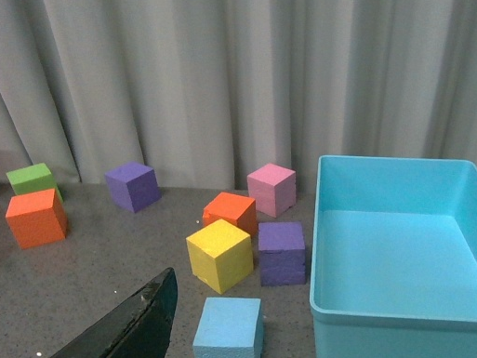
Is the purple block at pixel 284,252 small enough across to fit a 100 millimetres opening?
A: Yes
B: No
A
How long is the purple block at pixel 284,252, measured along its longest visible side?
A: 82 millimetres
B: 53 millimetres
A
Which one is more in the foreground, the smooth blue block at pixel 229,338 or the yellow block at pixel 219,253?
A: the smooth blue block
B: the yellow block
A
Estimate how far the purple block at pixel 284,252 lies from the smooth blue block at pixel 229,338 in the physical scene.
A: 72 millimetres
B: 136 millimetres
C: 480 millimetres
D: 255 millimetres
B
